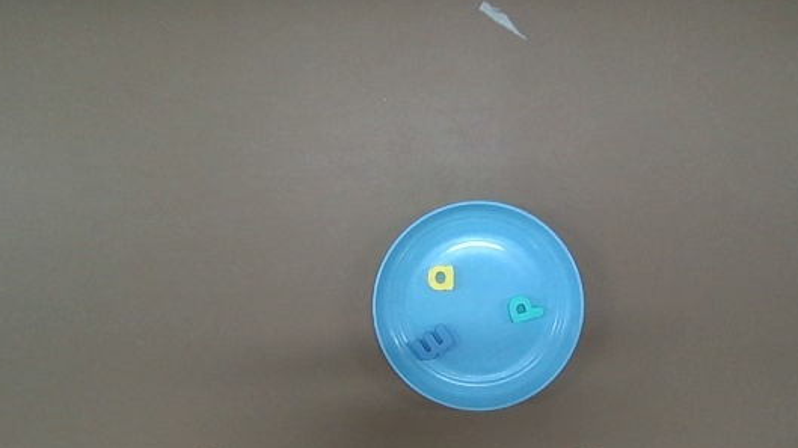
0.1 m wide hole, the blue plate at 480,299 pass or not No
